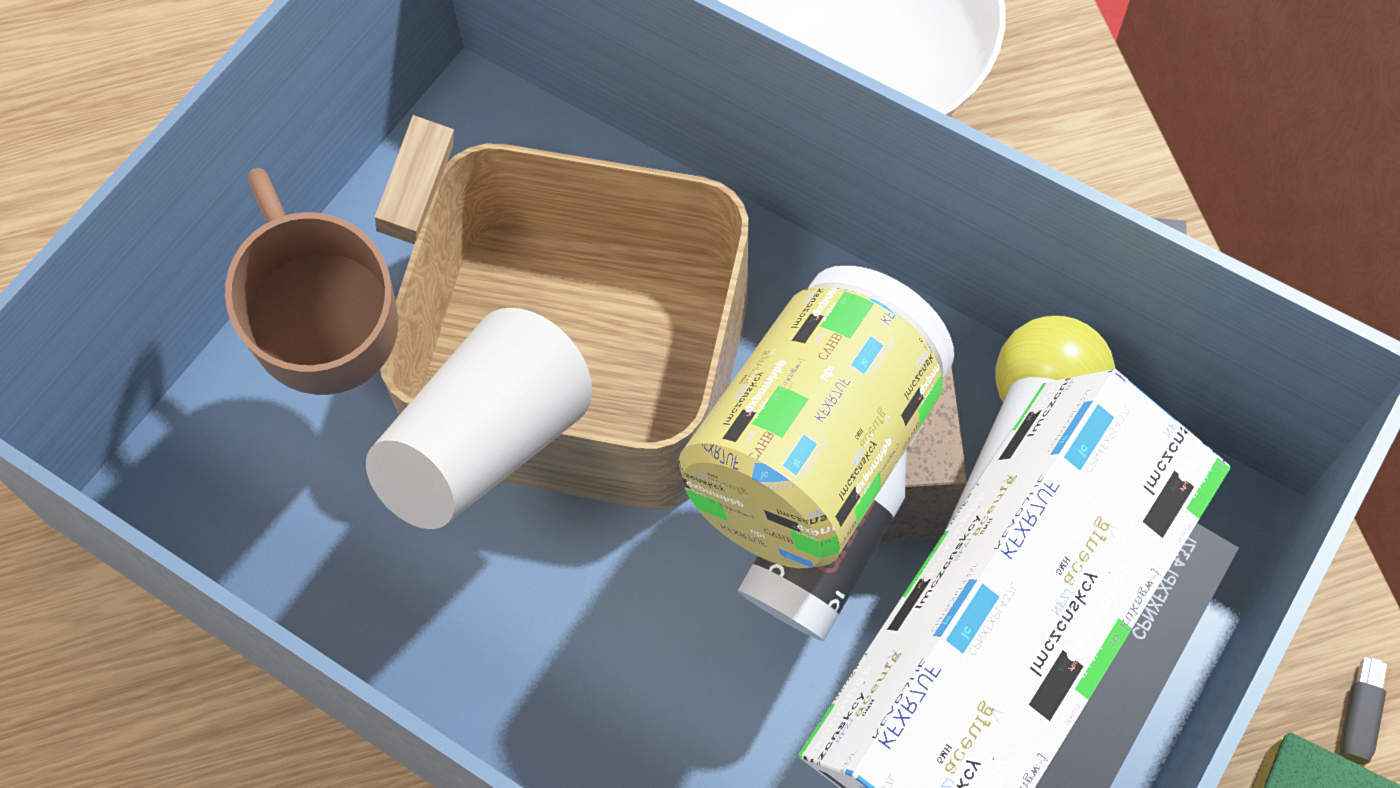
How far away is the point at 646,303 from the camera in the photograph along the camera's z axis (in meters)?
0.975

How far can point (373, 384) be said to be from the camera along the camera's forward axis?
959mm

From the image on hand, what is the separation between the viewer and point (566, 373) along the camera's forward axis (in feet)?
2.627

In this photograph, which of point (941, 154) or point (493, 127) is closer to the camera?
point (941, 154)

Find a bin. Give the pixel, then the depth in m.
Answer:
[600, 285], 0.981 m

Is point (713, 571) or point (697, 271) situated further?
point (697, 271)

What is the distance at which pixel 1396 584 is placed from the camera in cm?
154.0

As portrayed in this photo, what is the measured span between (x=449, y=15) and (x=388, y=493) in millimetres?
385

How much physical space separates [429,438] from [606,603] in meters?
0.194

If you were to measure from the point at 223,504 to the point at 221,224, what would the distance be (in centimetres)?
15.9

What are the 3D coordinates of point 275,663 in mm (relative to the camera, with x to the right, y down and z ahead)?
(-211, 134, 810)

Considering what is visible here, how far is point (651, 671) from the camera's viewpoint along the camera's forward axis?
2.889 feet

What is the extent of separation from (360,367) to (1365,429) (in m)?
0.502

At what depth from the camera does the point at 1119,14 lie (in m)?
2.144

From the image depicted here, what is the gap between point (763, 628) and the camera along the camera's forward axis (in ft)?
2.919

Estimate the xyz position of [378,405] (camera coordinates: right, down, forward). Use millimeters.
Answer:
(-188, 7, 953)

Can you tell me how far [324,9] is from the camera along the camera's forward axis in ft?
2.969

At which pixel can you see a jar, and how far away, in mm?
(818, 417), 719 mm

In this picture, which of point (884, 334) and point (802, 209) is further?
point (802, 209)
